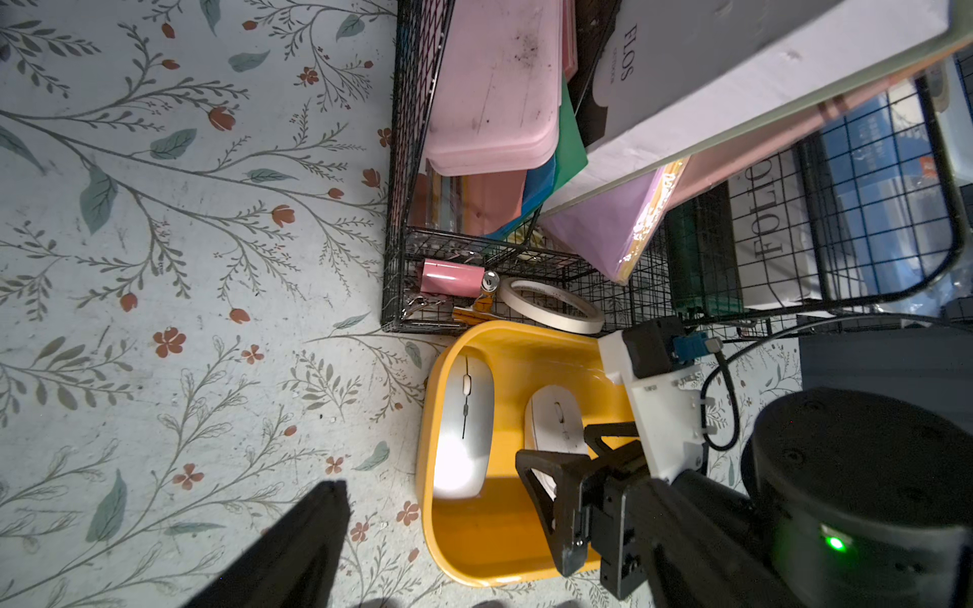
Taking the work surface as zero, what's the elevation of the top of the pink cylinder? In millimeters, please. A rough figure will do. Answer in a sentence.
The top of the pink cylinder is 44 mm above the work surface.
